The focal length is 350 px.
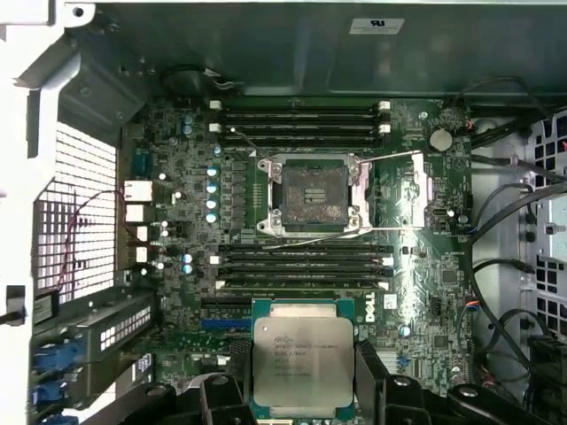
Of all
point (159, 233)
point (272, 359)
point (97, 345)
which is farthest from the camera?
point (159, 233)

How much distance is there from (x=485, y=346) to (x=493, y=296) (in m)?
0.05

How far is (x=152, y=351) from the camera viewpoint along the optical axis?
0.26 m

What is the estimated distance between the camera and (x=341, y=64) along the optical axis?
0.26 metres

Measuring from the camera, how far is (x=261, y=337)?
0.494ft

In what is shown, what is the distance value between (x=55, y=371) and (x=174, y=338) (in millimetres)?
85

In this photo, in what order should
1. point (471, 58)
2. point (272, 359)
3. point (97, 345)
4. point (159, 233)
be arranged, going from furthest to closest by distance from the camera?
point (159, 233) > point (471, 58) > point (97, 345) > point (272, 359)

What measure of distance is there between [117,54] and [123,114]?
0.05 m

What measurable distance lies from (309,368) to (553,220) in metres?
0.20

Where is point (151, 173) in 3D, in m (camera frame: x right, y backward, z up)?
(-0.118, -0.318, 0.039)

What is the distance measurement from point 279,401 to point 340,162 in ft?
0.71

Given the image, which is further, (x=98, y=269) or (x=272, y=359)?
(x=98, y=269)

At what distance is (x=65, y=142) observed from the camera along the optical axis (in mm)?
215

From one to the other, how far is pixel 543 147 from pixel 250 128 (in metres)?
0.27

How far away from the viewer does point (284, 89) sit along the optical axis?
309 millimetres

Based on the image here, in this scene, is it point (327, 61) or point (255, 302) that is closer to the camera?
point (255, 302)

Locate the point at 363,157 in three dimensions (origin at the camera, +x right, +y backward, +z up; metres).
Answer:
(0.074, -0.318, 0.053)

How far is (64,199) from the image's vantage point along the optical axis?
0.704 ft

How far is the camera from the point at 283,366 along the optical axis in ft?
0.49

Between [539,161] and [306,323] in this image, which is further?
[539,161]

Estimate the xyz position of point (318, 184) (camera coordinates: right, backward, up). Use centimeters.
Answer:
(3.3, -31.5, 2.8)

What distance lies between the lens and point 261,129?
1.041 ft

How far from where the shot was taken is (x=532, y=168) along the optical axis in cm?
31.9
